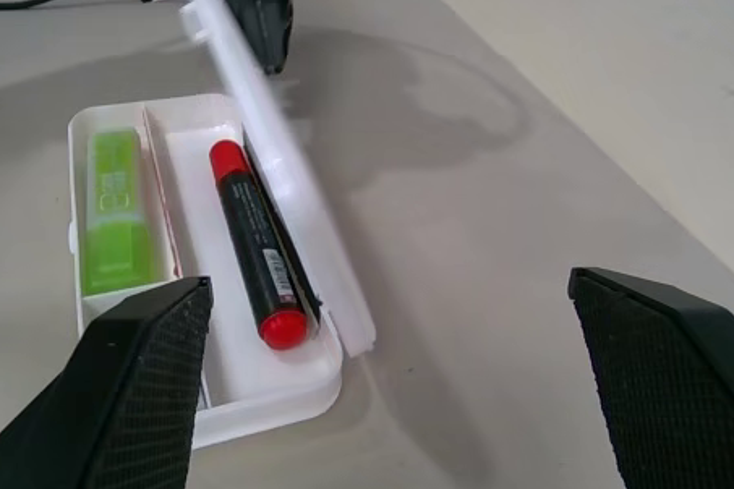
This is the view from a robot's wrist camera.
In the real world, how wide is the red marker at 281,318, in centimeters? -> 1.8 cm
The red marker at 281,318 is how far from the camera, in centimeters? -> 22.1 cm
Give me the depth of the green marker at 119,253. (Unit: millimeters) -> 241 mm
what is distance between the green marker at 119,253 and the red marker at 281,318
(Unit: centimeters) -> 7.0 cm
